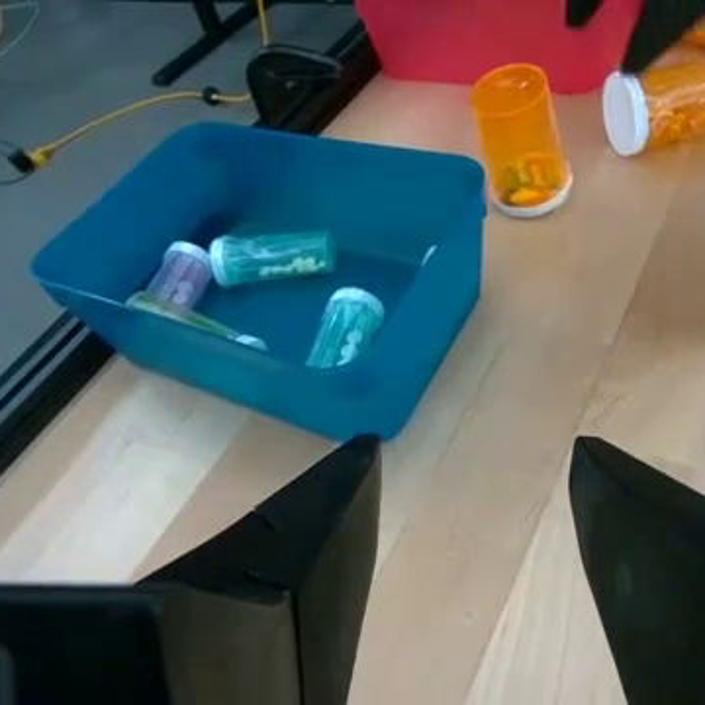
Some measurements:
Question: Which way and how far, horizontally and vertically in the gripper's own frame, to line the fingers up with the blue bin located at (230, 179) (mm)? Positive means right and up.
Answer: -120, +29

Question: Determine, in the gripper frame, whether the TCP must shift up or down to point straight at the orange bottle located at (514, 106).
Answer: up

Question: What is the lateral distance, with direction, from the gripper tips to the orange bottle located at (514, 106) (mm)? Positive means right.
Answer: +36

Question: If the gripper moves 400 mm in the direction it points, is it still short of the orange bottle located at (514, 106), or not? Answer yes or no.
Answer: no

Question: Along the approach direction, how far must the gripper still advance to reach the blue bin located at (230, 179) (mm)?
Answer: 277

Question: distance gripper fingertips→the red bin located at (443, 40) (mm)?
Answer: 397

